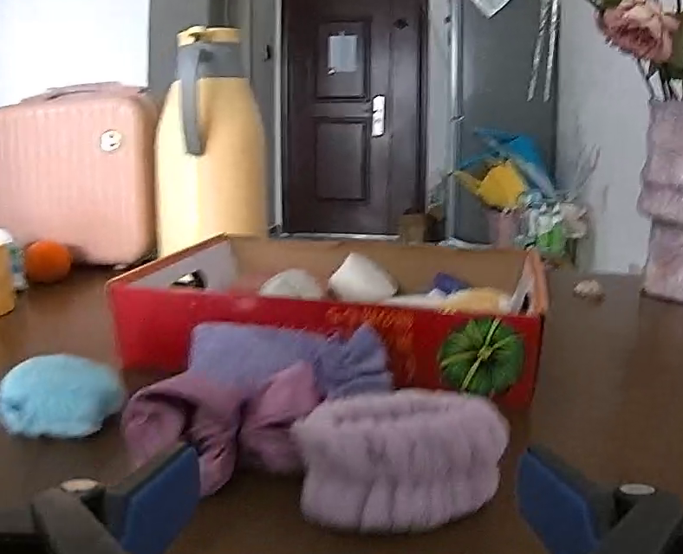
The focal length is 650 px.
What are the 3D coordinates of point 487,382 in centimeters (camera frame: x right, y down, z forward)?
(9.9, 7.1, 42.6)

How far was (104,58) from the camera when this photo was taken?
9.674ft

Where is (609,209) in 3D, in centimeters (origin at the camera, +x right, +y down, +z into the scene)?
(88.2, -22.6, 199.6)

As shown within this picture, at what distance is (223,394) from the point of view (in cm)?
34.5

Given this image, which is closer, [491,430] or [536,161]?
[491,430]

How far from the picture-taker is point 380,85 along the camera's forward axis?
16.263 ft

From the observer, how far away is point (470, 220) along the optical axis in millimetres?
3345

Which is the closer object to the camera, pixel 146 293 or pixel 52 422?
pixel 52 422

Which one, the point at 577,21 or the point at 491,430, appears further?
the point at 577,21

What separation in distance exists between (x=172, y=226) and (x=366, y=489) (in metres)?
0.548

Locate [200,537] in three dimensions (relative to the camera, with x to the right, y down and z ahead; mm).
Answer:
(-69, 126, 292)

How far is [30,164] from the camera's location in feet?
2.672

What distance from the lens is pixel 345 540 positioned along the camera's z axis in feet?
0.954

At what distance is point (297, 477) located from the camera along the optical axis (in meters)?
0.348

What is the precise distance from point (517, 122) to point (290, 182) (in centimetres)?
246.7

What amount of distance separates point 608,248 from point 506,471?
5.952 feet

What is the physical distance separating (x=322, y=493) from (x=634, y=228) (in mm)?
1639

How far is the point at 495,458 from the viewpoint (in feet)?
1.027

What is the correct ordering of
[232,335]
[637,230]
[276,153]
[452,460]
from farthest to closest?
[276,153], [637,230], [232,335], [452,460]

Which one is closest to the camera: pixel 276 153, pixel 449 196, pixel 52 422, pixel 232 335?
pixel 52 422

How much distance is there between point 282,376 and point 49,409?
0.156m

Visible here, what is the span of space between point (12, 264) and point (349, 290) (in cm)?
43.6

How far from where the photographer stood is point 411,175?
5080 millimetres
